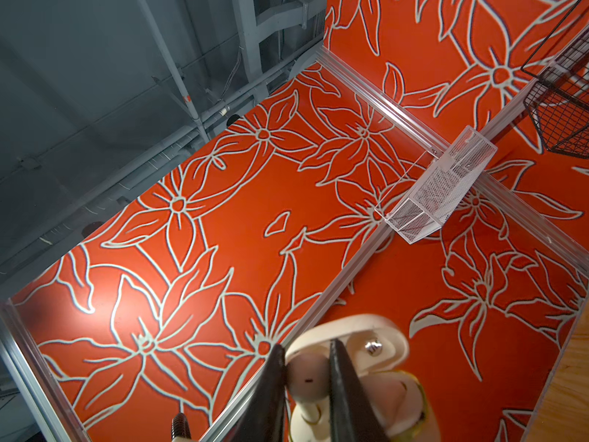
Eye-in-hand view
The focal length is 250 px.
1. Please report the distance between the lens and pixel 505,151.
0.590 metres
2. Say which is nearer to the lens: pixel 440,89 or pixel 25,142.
pixel 440,89
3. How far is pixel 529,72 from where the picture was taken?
0.455 metres
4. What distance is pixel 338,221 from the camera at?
0.651 metres
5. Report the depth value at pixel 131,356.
0.553 metres
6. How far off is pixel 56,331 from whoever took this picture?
0.571 metres
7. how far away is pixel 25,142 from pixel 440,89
3.048 metres
